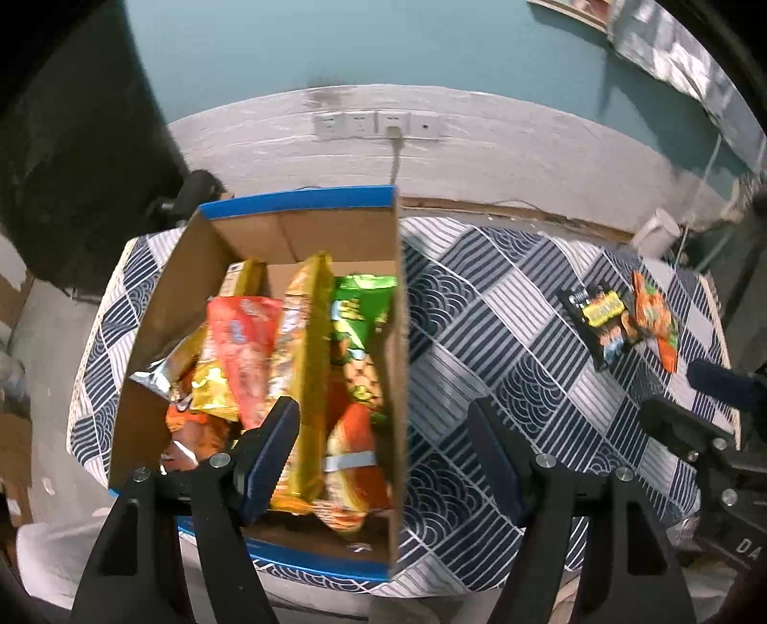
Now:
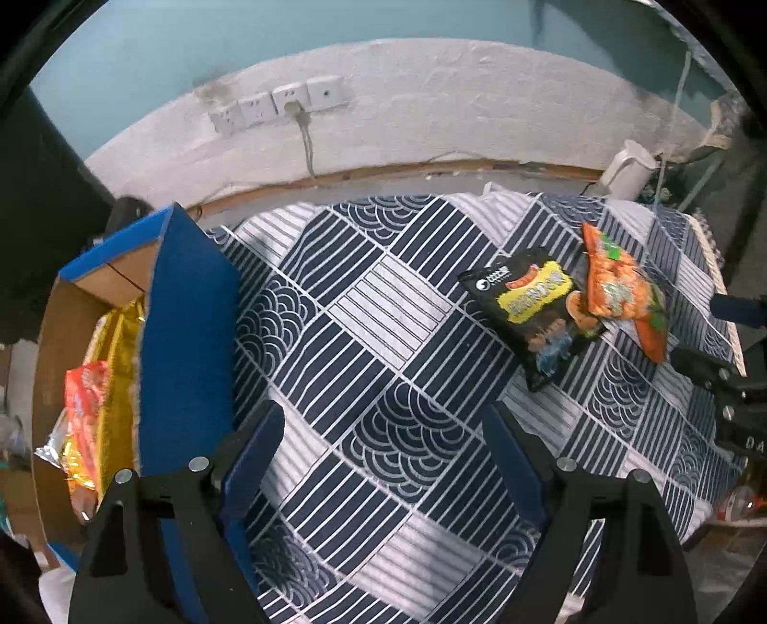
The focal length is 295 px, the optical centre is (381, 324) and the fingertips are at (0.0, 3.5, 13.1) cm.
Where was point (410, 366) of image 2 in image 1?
[532, 345]
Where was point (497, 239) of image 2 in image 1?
[579, 273]
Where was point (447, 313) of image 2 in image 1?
[551, 315]
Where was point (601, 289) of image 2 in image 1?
[642, 311]
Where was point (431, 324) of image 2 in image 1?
[543, 320]
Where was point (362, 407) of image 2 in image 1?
[506, 366]
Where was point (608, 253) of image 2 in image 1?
[646, 290]
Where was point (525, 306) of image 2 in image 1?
[598, 316]
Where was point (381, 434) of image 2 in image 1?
[517, 385]
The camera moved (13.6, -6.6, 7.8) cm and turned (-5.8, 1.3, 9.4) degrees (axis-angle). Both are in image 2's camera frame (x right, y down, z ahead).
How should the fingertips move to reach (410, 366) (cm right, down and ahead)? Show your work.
In image 1: (532, 345)
Lens distortion: too large to triangulate
Depth by eye ≈ 21.9 cm
Right of the camera = (x − centre x) × depth / focal length = (410 − 381) × 21.9 / 295 = 2.2 cm
Down from the camera = (y − centre y) × depth / focal length = (366 − 324) × 21.9 / 295 = 3.1 cm
From the fingertips = (right, down, depth) − fingertips = (2.2, 3.1, 21.9) − (0.0, 3.5, 13.1) = (2.2, -0.4, 8.8) cm
Between the fingers? no
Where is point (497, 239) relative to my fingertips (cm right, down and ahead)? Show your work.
In image 1: (579, 273)
Lens distortion: too large to triangulate
Depth by eye ≈ 24.8 cm
Right of the camera ≈ 10.7 cm
Down from the camera ≈ -7.8 cm
From the fingertips = (right, down, depth) − fingertips = (10.7, -7.8, 24.8) − (0.0, 3.5, 13.1) = (10.7, -11.3, 11.7) cm
Between the fingers? no
